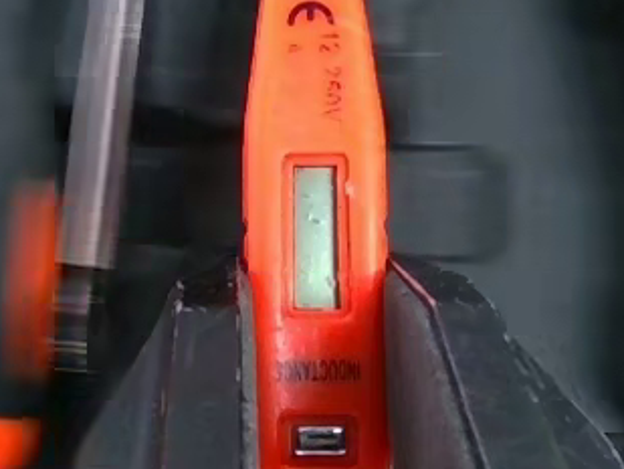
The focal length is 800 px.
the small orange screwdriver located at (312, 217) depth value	9.5 cm
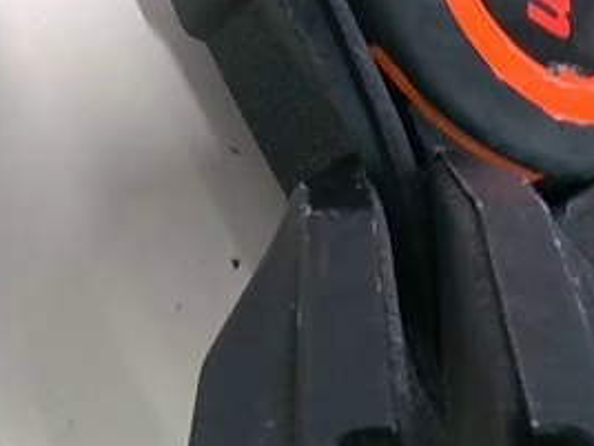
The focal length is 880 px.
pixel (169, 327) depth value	10.8 cm
